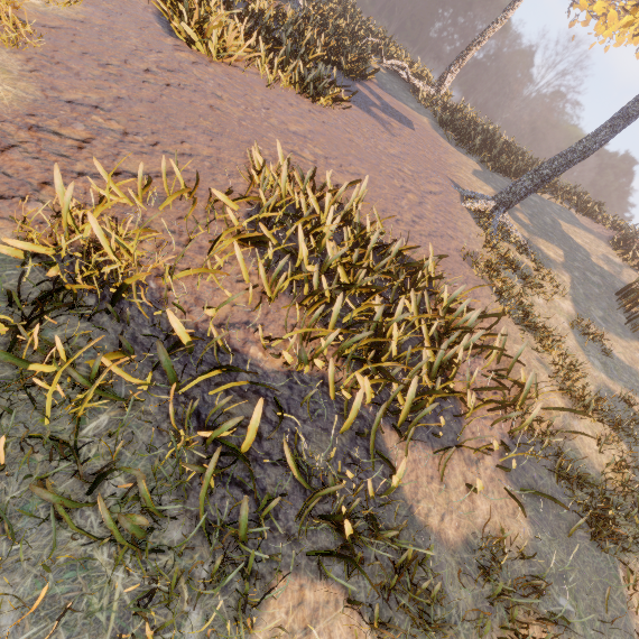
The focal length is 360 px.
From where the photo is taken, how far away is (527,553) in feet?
15.3

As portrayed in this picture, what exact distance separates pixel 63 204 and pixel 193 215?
1595mm

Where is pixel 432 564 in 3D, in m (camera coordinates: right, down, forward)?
(1.22, 2.66, 3.90)

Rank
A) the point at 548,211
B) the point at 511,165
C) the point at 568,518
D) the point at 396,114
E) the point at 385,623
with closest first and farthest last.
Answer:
the point at 385,623, the point at 568,518, the point at 396,114, the point at 548,211, the point at 511,165

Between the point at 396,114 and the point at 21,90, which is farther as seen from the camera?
the point at 396,114

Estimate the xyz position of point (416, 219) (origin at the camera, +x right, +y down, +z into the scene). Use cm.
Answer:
(269, -279, 1009)

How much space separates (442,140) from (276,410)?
63.8 feet

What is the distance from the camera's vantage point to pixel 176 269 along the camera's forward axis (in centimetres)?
460

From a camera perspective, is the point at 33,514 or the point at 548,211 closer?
the point at 33,514

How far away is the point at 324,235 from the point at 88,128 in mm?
4162

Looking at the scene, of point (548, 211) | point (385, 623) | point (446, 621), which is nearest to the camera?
point (385, 623)

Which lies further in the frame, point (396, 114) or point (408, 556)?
point (396, 114)

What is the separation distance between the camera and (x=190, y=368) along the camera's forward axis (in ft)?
12.6

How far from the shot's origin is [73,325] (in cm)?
349

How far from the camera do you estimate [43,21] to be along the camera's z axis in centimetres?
730

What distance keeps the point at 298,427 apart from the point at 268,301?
6.10 feet

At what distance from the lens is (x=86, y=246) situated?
4041 mm

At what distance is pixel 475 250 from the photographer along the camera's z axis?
1084cm

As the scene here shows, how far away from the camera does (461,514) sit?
4529mm

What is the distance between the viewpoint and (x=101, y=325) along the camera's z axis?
3.63 metres

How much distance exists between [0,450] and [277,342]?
2.84 metres

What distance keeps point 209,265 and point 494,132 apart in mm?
26770

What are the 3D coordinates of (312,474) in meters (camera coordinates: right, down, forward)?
(-0.08, 1.63, 3.74)
